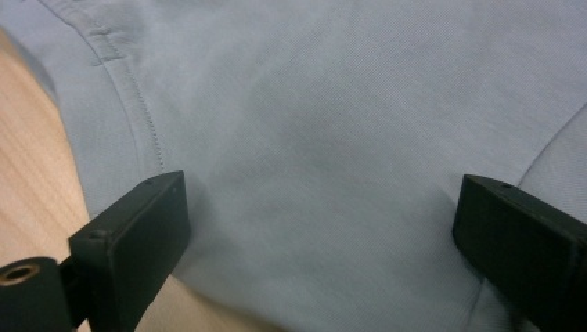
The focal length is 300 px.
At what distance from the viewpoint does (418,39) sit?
0.432 ft

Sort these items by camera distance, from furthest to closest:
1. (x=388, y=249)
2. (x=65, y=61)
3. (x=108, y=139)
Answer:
(x=65, y=61)
(x=108, y=139)
(x=388, y=249)

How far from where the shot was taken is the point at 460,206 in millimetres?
91

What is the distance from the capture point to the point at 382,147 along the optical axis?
0.111 metres

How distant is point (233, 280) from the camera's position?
3.89 inches

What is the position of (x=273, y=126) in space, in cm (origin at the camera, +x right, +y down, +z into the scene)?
(-0.8, -1.5, 11.8)

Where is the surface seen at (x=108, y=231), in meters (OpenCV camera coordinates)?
(-0.037, 0.013, 0.061)

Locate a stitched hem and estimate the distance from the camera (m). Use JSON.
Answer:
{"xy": [130, 89], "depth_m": 0.135}

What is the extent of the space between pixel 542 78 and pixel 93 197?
18.3 centimetres

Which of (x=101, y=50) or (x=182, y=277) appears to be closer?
(x=182, y=277)

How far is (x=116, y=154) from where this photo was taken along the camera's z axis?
122mm

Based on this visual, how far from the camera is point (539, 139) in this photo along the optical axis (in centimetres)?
10.8

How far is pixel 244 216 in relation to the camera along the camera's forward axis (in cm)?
10.5

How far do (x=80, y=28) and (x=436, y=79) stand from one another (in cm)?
17.3

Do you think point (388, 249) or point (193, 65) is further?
point (193, 65)

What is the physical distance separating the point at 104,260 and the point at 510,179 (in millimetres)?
120

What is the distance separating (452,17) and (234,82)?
4.02 inches

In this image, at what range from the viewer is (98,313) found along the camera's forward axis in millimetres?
61
